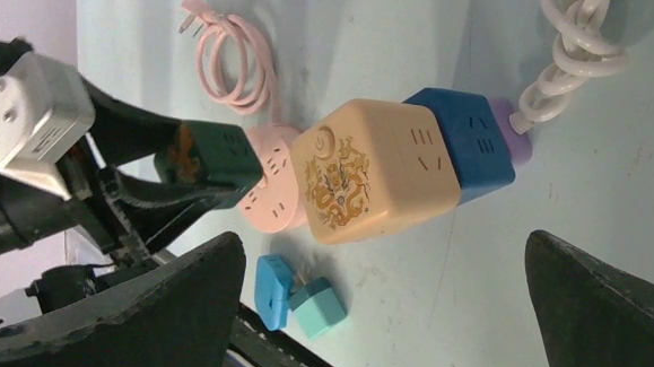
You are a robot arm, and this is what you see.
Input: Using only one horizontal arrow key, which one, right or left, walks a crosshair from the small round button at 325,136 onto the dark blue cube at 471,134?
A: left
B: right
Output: B
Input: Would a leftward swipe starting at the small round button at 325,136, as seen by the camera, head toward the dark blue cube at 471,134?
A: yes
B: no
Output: B
